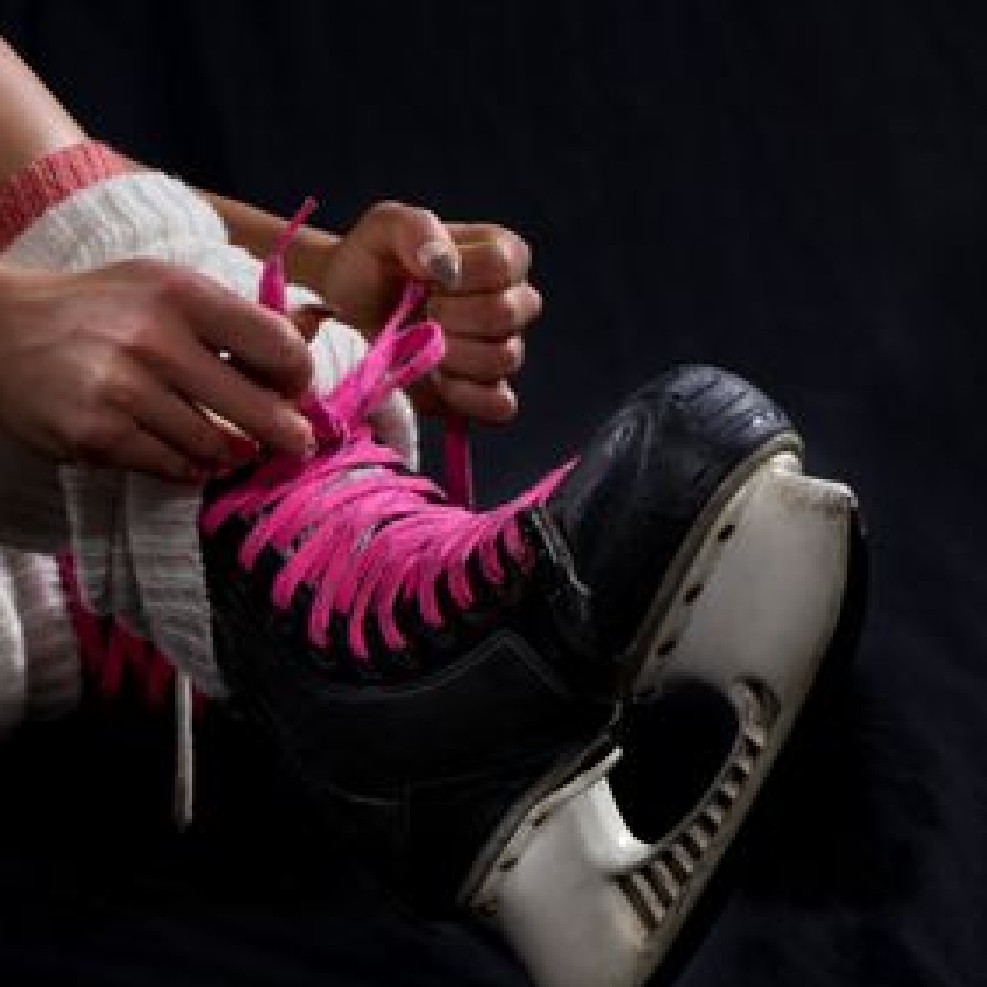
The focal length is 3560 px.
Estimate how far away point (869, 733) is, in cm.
196.1
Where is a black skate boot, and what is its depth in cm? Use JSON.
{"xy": [533, 656], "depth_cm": 159.1}
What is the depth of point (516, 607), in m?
1.59
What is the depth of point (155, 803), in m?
1.89
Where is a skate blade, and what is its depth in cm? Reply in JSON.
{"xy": [719, 645], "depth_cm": 157.9}
